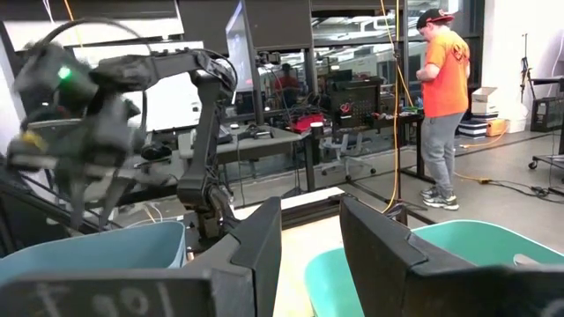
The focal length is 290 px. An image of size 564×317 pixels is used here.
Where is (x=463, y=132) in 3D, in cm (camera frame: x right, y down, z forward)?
(292.9, -42.7, 473.7)

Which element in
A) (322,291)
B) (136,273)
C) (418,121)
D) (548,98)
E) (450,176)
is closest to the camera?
(136,273)

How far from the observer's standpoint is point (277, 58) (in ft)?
11.471

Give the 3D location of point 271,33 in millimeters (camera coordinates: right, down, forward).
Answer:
(-191, -1518, 3455)

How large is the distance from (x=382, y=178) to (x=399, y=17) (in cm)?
234.6

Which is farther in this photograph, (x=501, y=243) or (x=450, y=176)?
(x=450, y=176)

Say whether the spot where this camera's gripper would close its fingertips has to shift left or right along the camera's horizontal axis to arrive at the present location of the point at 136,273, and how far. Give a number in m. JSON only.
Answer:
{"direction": "left", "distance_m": 0.029}

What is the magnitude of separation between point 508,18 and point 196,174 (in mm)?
5522

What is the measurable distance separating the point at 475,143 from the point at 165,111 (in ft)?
14.561

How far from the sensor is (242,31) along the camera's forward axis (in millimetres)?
1064

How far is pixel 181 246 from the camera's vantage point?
0.431m

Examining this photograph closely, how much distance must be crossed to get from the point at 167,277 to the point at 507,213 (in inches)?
117.63

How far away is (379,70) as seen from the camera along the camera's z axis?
3.900 metres

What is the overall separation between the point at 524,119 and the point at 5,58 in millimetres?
6725

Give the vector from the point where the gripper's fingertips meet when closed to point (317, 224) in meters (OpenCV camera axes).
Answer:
(0.063, 0.145, 0.589)

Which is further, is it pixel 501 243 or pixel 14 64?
pixel 14 64

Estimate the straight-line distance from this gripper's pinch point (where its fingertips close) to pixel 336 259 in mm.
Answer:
299

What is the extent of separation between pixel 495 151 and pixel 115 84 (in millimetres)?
4756

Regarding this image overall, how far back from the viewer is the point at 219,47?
325.3 centimetres

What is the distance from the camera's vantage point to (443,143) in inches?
94.26

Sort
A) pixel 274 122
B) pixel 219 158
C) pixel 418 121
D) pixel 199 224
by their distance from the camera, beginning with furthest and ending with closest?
1. pixel 274 122
2. pixel 418 121
3. pixel 219 158
4. pixel 199 224

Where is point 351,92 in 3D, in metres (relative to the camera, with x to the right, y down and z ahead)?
(0.525, -0.539, 2.359)

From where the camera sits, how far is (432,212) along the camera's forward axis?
248.9 centimetres

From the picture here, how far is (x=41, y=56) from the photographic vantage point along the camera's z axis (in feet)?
1.160

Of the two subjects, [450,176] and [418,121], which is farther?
[418,121]

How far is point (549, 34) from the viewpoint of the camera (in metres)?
4.230

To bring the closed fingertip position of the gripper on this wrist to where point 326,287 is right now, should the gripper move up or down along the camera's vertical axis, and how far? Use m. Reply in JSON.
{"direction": "down", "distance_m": 0.151}
